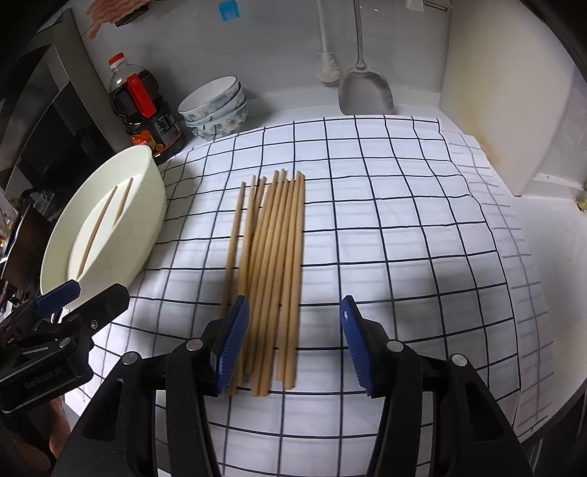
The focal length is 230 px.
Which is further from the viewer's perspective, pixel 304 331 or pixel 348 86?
pixel 348 86

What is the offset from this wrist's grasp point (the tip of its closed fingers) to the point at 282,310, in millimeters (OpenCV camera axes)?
(-12, 16, 63)

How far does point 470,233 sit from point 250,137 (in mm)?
330

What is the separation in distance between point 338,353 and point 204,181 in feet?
0.940

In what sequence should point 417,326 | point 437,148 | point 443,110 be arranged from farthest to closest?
point 443,110
point 437,148
point 417,326

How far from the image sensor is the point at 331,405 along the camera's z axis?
5.79 inches

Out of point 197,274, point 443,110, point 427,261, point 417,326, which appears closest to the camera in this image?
point 417,326

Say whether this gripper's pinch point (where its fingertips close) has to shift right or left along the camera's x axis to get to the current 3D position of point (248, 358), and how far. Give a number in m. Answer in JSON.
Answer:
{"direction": "left", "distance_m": 0.041}

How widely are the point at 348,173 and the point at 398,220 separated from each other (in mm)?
90

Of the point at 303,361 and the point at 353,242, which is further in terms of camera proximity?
the point at 353,242

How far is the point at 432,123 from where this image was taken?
267 mm

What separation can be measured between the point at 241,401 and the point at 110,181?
0.443 m

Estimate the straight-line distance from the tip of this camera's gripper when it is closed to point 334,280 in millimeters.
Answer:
82

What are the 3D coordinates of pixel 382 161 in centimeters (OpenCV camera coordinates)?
(11.8, -11.9, 27.0)

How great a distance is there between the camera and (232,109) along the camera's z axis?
0.303 metres

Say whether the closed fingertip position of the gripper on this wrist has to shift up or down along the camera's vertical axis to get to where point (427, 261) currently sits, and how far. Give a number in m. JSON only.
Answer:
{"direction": "up", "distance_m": 0.026}

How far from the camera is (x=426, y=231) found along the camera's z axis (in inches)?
8.25

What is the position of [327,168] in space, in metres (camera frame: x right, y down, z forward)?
(0.042, -0.106, 0.277)

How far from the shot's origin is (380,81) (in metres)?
0.271

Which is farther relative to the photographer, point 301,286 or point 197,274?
point 197,274

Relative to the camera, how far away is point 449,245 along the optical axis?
0.645ft

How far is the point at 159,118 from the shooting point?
0.306m

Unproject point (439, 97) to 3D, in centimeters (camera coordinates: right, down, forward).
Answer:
(31.0, -32.9, 32.6)

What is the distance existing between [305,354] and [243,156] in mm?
278

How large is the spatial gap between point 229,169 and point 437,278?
0.302 meters

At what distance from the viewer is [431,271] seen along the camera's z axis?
0.621 feet

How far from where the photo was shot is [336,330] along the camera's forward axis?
0.180 metres
